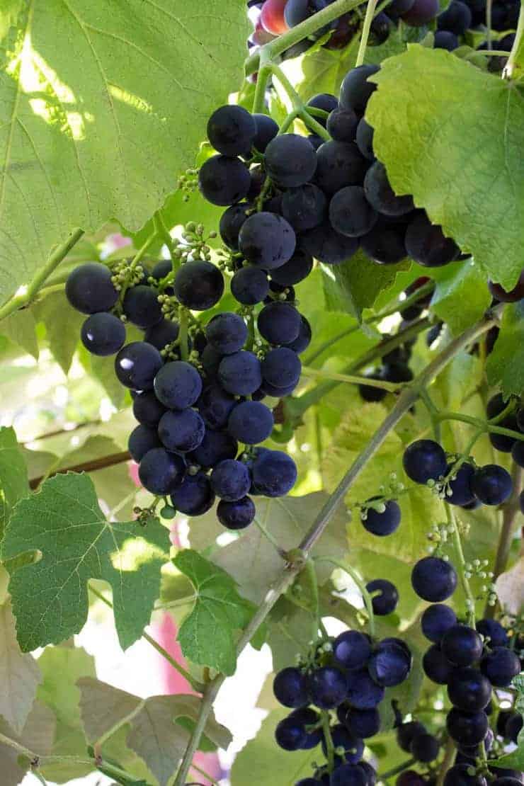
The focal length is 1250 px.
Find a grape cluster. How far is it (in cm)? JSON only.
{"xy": [193, 383], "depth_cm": 40.7}
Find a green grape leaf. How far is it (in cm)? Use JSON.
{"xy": [379, 477], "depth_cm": 53.9}
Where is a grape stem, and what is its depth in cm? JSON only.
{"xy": [158, 648], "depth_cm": 48.7}
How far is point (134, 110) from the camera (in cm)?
39.8
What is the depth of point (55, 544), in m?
0.427
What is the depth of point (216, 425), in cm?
41.8
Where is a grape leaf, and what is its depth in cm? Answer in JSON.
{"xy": [287, 534], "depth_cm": 52.0}
